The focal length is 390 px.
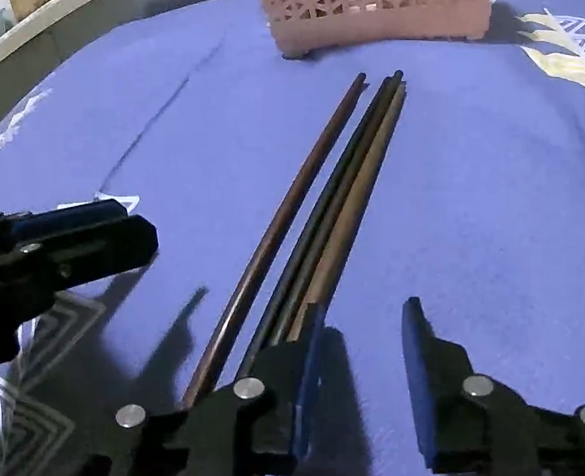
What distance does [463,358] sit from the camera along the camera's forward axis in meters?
0.09

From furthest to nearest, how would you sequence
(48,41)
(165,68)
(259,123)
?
(48,41)
(165,68)
(259,123)

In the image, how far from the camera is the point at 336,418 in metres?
0.11

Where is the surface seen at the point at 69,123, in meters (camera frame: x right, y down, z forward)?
(-0.221, -0.105, 0.322)

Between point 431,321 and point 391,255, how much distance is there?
3.1 cm

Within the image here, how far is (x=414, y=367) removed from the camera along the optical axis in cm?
9.1

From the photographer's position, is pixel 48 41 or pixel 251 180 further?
pixel 48 41

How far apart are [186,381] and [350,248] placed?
0.268 feet

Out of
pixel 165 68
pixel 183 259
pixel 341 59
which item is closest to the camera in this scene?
pixel 183 259

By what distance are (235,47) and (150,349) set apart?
253mm

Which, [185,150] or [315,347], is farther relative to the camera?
[185,150]

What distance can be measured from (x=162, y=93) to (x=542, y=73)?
273 mm

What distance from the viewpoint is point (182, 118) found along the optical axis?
0.813ft

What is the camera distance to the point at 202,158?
212mm

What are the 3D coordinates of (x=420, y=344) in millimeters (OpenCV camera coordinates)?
(32, 28, 94)

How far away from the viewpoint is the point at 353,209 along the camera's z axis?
0.16 meters

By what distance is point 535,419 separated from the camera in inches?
2.44

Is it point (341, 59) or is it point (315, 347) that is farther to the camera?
point (341, 59)

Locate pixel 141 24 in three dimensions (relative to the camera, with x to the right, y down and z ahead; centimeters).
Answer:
(-24.9, -32.3, 51.1)

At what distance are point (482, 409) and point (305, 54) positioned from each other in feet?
0.83

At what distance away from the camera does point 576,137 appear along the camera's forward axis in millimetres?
146

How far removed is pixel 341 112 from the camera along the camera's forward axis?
198 mm

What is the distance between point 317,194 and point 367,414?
0.10 meters
